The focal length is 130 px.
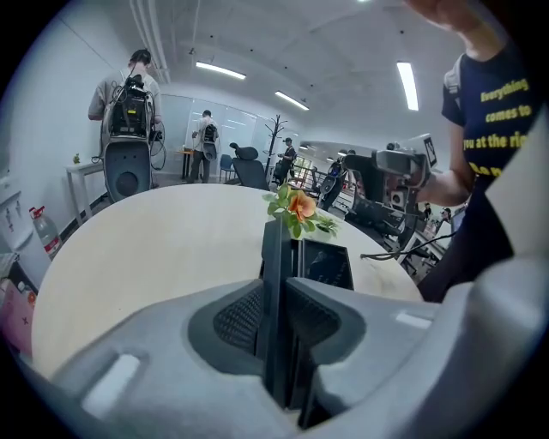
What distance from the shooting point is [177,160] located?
124.95 inches

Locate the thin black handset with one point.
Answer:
(277, 249)

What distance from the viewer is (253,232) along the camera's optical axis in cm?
34.7

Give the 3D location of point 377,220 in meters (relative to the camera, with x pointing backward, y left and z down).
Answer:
(-1.654, -1.568, 0.056)

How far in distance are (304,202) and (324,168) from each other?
5369mm

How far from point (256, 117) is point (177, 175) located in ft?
10.46

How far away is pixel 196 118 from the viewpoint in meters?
2.90

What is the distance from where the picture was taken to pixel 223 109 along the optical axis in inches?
123.95

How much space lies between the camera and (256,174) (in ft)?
3.85

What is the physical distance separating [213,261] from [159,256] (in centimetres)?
10.5

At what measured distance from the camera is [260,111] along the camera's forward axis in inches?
146.27

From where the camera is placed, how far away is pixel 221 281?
0.635ft

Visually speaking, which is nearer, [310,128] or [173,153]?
[173,153]

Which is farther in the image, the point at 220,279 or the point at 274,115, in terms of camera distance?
the point at 274,115

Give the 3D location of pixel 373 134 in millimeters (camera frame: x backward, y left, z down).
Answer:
(-2751, -2808, -2349)

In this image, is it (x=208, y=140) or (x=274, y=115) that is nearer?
(x=208, y=140)

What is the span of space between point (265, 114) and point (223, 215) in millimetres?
4991

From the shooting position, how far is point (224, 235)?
30.4 centimetres
